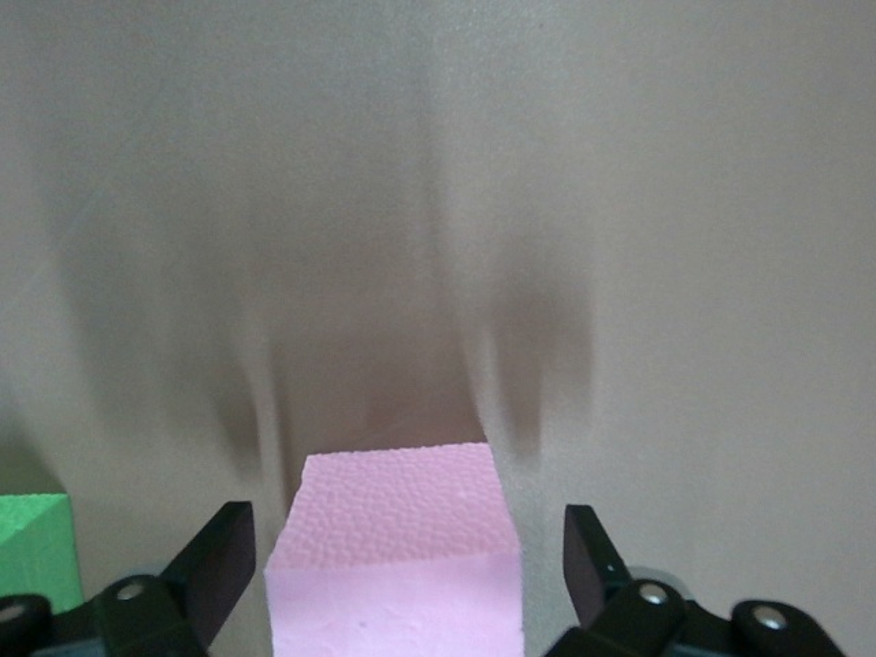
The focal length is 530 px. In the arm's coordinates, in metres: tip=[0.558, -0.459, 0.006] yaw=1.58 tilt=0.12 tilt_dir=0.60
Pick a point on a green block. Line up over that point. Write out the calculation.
Green block: pixel (37, 539)
Going straight down, the gripper lands at: (409, 534)
Error right in the picture ≈ -0.111 m
Error up in the picture ≈ 0.005 m
Picture right, in the arm's axes = (cos(yaw), sin(yaw)) = (cos(1.58), sin(1.58)) = (-0.009, 1.000)
Picture up, in the arm's axes = (-sin(yaw), cos(yaw)) = (-1.000, -0.009)
Move = error right * picture right + error up * picture up = -0.111 * (-0.009, 1.000) + 0.005 * (-1.000, -0.009) = (-0.004, -0.111) m
New position = tip + move = (0.558, -0.459) + (-0.004, -0.111) = (0.554, -0.570) m
Length of the move = sqrt((-0.004)^2 + (-0.111)^2) = 0.111 m
Lined up to begin with (within 0.02 m)? 0.111 >= 0.02, so no
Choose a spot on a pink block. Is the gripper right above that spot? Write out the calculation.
Pink block: pixel (393, 561)
Going straight down, the gripper lands at: (409, 534)
Error right in the picture ≈ -0.003 m
Error up in the picture ≈ 0.022 m, ignoring height (the point only appears below the landing spot because of the viewpoint)
Picture right, in the arm's axes = (cos(yaw), sin(yaw)) = (cos(1.58), sin(1.58)) = (-0.009, 1.000)
Picture up, in the arm's axes = (-sin(yaw), cos(yaw)) = (-1.000, -0.009)
Move = error right * picture right + error up * picture up = -0.003 * (-0.009, 1.000) + 0.022 * (-1.000, -0.009) = (-0.022, -0.003) m
New position = tip + move = (0.558, -0.459) + (-0.022, -0.003) = (0.536, -0.462) m
Length of the move = sqrt((-0.022)^2 + (-0.003)^2) = 0.022 m
Lined up (within 0.02 m)? 0.022 >= 0.02, so no
